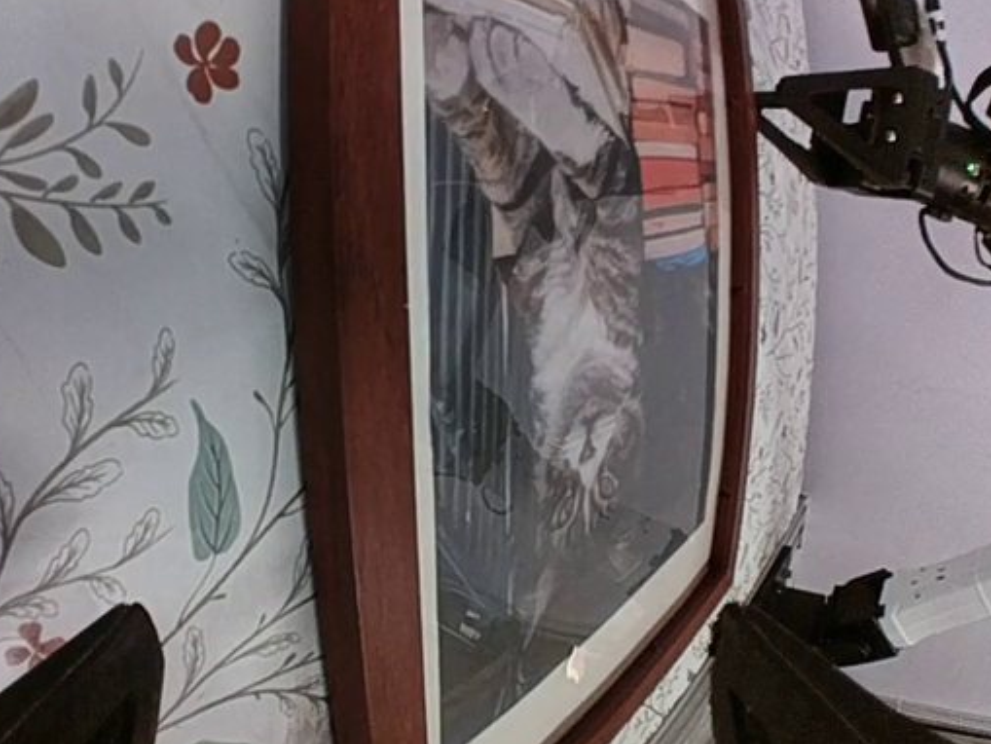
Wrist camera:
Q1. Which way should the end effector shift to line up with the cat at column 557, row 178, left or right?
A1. right

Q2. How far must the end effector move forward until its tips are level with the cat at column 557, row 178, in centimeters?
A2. 16.2 cm

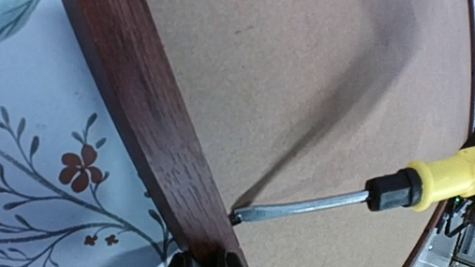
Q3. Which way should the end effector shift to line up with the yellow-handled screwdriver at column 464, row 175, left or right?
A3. right

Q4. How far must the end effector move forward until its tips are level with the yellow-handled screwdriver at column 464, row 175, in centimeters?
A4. 0.6 cm

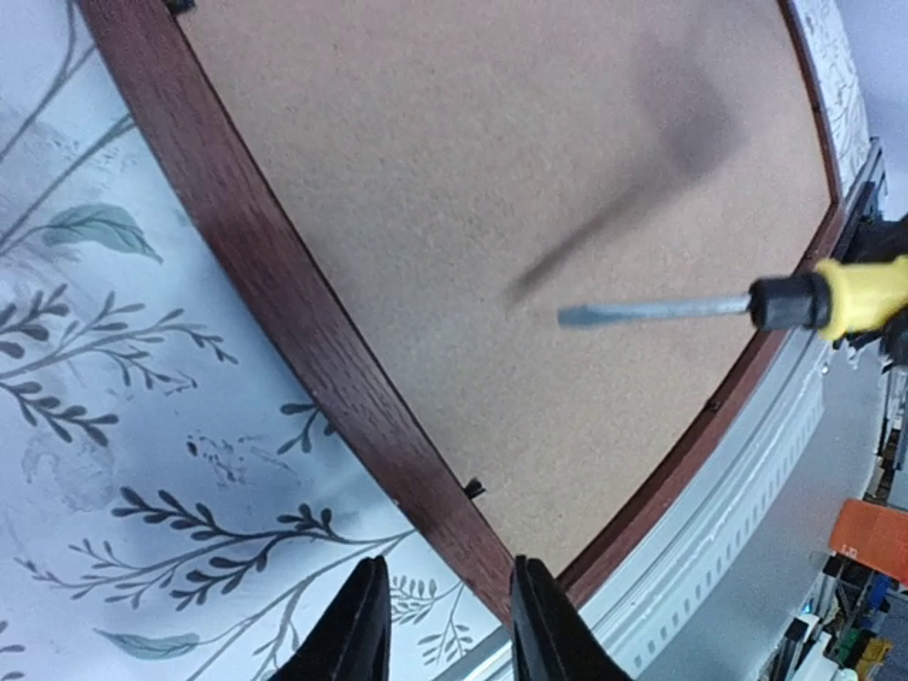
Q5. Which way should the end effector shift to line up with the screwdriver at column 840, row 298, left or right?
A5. right

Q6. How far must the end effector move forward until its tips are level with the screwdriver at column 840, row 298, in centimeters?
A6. 1.8 cm

